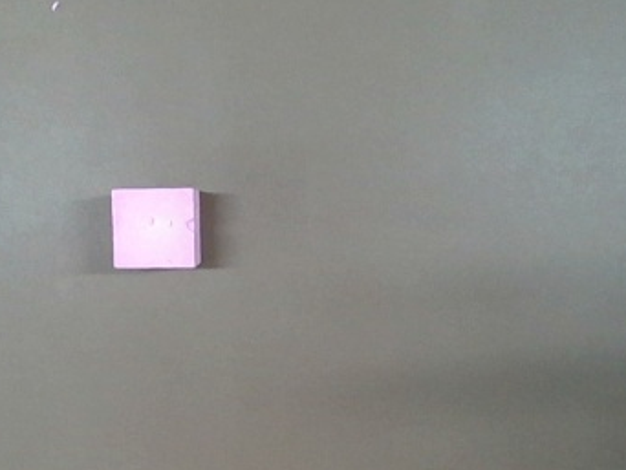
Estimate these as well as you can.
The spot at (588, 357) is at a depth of 63 centimeters.
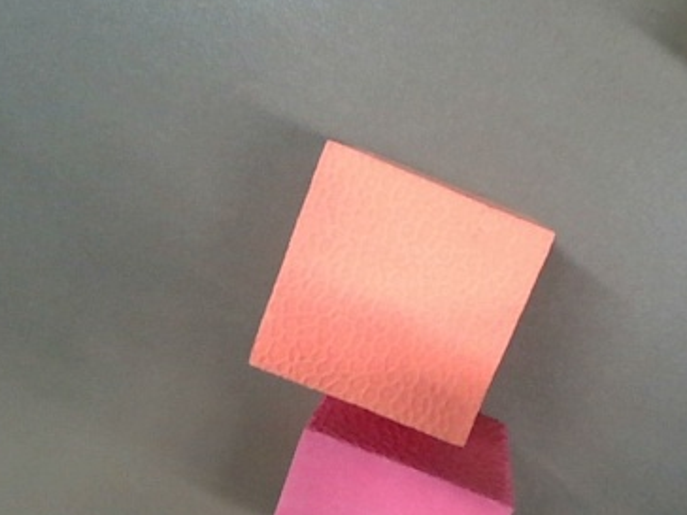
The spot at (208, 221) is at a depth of 25 centimeters.
